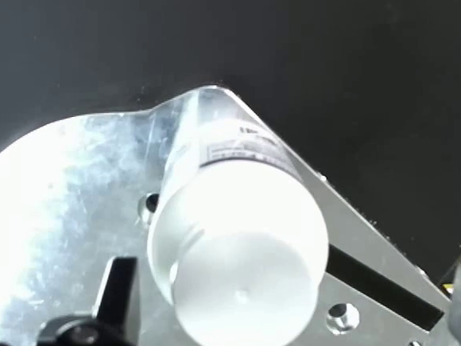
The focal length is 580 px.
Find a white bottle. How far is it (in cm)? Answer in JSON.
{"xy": [238, 235], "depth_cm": 15.7}
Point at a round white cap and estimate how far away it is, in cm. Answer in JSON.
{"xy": [245, 286], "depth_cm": 15.6}
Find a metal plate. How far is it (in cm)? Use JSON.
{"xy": [50, 219], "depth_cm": 25.6}
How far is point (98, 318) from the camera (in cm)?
12.4
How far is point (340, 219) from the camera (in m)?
0.254
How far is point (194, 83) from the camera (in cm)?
25.5
